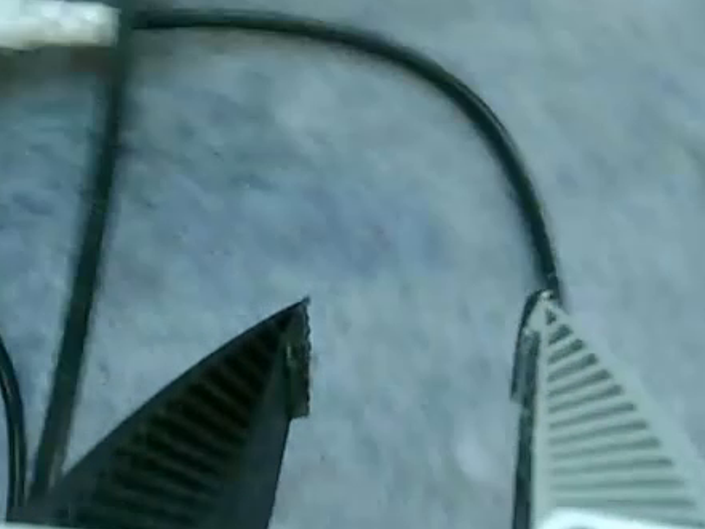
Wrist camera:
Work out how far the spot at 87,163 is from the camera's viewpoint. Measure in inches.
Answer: 6 inches
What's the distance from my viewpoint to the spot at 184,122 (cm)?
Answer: 15 centimetres
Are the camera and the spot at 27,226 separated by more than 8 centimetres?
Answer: yes
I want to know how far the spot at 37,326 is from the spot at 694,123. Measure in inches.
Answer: 6 inches
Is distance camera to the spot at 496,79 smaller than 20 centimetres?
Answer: yes
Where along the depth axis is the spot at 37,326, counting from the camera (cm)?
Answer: 16 centimetres
